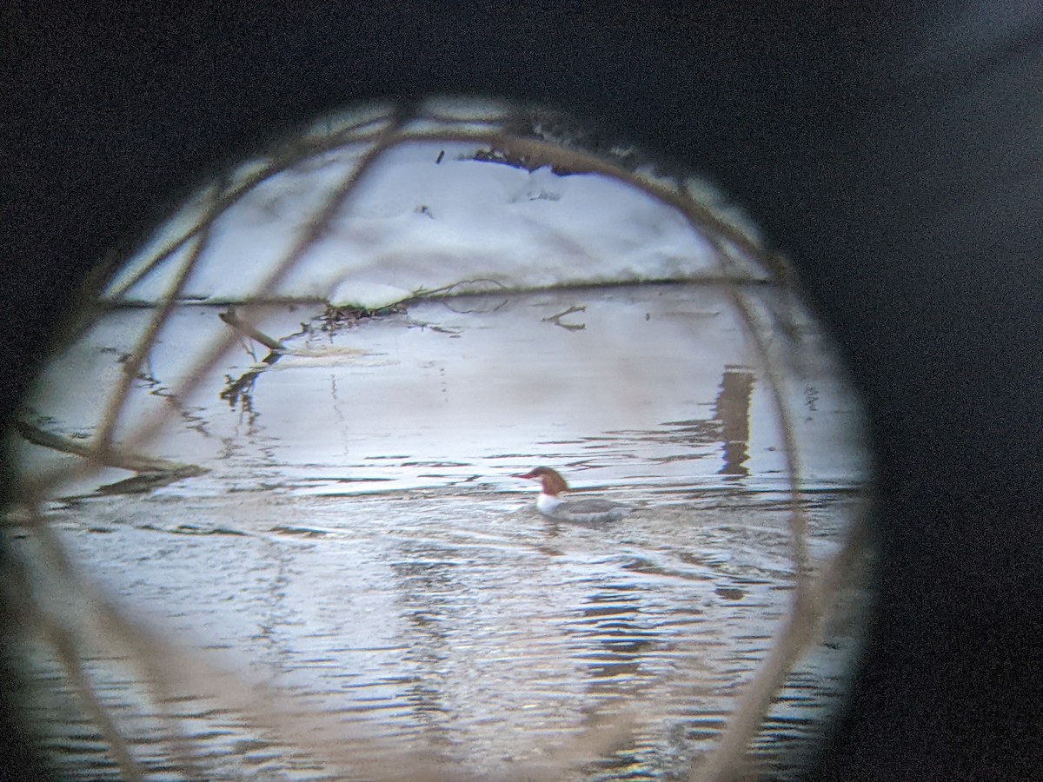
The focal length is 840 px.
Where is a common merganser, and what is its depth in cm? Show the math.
Pixel: (572, 506)
Edges: (514, 476), (621, 517)
Size in the image = √((621 - 514)² + (517 - 476)²) = 115 px
True size ≈ 52.0 cm
Distance from the camera = focal length × true size / size in the image = 840 × 52.0 / 115 = 379.8 cm
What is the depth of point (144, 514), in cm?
375.8
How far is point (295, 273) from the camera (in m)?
3.706
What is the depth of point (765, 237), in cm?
384.0
